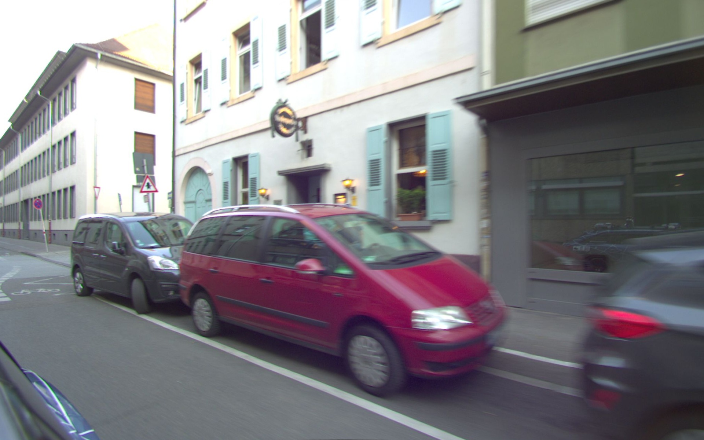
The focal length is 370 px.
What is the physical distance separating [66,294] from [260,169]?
5.37m

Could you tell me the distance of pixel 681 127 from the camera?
179 inches

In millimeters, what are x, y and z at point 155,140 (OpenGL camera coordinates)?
(-12995, 5160, -24921)

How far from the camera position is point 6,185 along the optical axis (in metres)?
45.0

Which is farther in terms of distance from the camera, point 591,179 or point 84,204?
point 84,204

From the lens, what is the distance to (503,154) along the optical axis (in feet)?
19.5

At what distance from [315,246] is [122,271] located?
3.67m

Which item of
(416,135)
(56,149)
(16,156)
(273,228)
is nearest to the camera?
(273,228)

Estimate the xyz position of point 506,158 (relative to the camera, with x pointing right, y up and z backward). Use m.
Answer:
(2.60, 0.95, -5.95)

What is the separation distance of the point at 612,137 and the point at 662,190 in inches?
208

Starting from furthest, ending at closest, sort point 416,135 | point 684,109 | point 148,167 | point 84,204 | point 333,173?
point 148,167
point 84,204
point 333,173
point 416,135
point 684,109

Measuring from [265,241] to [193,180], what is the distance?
1054 cm

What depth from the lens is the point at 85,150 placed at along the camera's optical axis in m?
22.2

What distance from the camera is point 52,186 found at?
2791 cm

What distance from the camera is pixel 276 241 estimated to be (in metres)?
4.24

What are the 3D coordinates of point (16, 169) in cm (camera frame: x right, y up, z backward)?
(-3581, 519, -3967)

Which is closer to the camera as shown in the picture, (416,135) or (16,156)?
(416,135)

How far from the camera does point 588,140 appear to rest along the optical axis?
5183 mm

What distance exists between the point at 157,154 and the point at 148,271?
2180cm

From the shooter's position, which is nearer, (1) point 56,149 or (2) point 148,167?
(2) point 148,167

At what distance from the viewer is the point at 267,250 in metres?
4.10

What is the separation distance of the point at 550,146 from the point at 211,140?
10.0 metres

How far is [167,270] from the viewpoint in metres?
6.15
